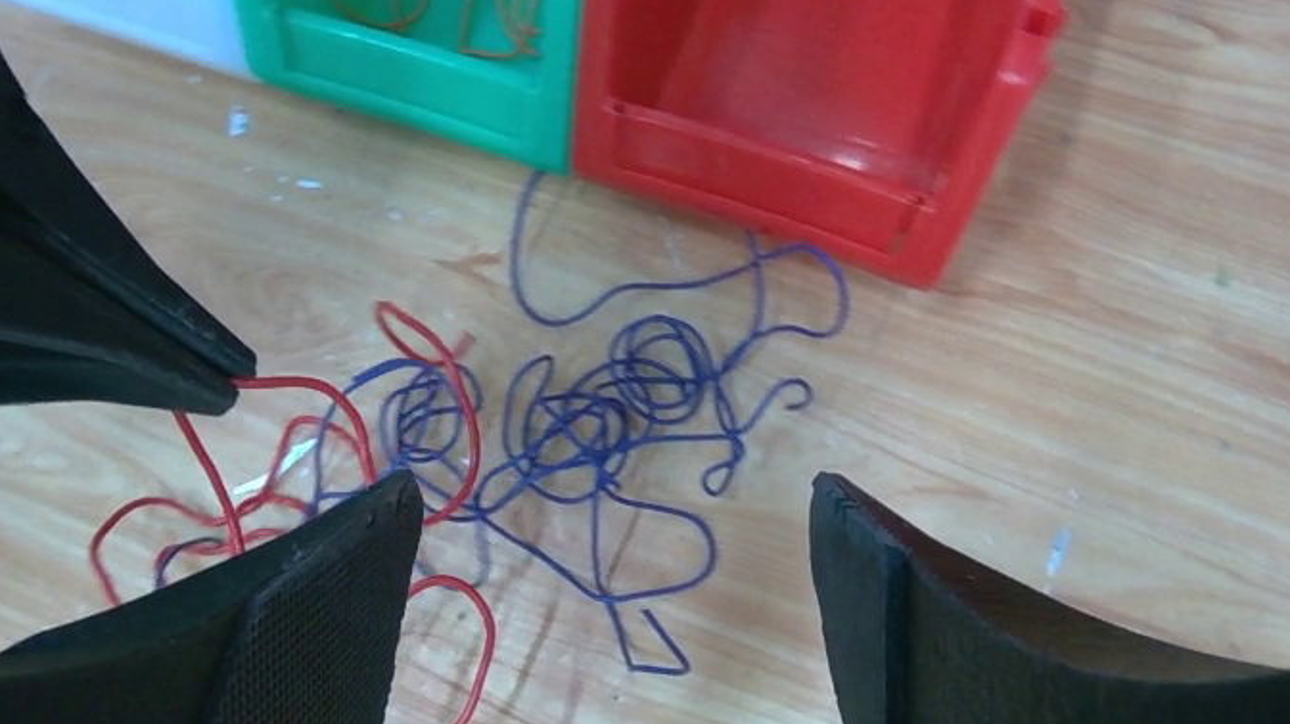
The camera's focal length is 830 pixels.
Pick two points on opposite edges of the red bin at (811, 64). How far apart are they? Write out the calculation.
Actual span: about 12.3 cm
Edges: (575, 108), (1022, 108)
Span in pixels = 1022 - 575 = 447 px
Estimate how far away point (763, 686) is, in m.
0.258
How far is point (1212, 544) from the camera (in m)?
0.249
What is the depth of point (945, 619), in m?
0.082
